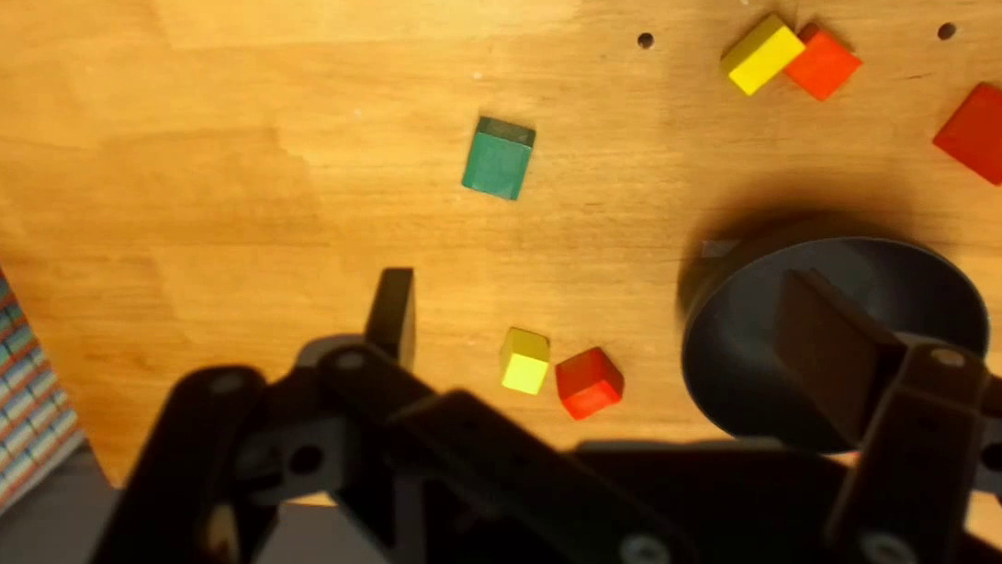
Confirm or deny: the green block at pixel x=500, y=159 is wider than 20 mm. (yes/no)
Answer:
Yes
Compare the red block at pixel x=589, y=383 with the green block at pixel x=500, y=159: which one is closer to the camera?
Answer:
The green block sits closer.
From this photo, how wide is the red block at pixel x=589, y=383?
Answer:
Something like 4.9 cm.
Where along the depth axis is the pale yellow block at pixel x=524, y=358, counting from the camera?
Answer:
Approximately 49.3 cm.
